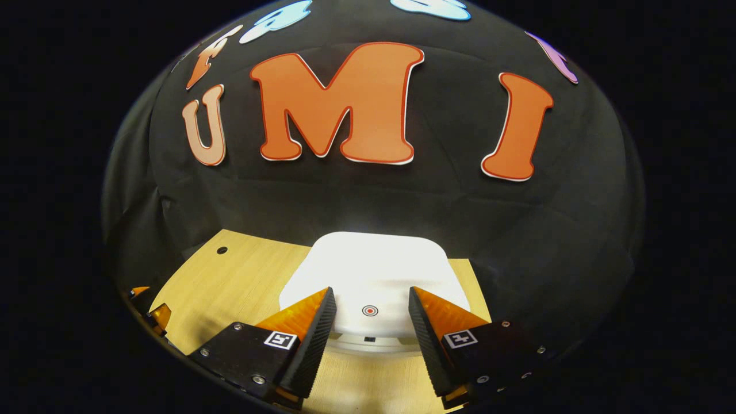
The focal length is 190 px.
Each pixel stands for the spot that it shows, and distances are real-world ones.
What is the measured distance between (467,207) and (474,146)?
180 millimetres

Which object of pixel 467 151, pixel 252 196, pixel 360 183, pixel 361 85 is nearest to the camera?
pixel 361 85

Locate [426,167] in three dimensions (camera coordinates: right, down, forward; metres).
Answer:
(0.121, -0.107, 0.361)

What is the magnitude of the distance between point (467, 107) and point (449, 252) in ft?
1.574

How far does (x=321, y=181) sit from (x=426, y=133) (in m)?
0.264

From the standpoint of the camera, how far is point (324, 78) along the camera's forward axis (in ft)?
0.801

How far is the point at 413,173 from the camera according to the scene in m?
0.376

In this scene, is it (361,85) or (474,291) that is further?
(474,291)

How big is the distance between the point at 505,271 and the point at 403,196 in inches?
19.81

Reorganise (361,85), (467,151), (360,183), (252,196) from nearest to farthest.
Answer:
(361,85) < (467,151) < (360,183) < (252,196)

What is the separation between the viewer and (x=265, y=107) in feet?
0.941

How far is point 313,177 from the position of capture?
0.415 metres

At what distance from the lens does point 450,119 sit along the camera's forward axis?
281mm

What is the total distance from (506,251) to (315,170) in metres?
0.654

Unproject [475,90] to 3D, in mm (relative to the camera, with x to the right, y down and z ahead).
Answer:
(197, -256, 226)

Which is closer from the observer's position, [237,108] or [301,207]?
[237,108]

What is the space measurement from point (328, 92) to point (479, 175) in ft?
1.214

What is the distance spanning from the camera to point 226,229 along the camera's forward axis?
674mm

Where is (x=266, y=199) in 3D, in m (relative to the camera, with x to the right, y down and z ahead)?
(-0.308, -0.042, 0.492)

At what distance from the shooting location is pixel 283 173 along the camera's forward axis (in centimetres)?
41.5

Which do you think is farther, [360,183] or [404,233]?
[404,233]

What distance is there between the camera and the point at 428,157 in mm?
346

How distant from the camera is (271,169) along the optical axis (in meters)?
0.409
